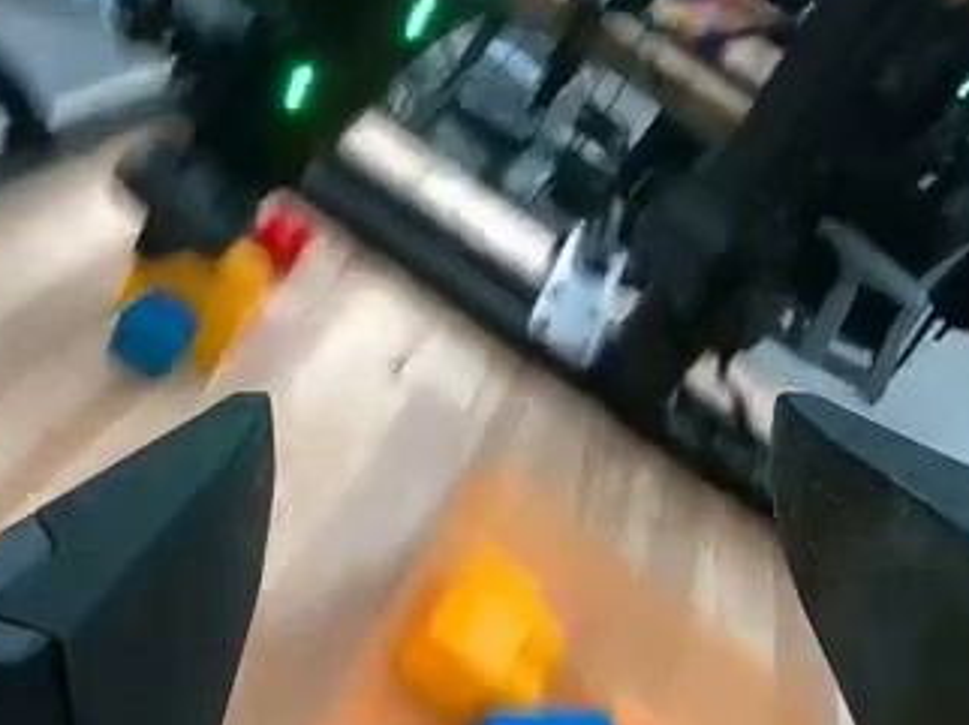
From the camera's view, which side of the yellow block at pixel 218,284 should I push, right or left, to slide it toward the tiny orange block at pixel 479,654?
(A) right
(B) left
(B)
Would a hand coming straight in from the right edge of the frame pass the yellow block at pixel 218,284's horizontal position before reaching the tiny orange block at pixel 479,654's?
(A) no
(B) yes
(A)
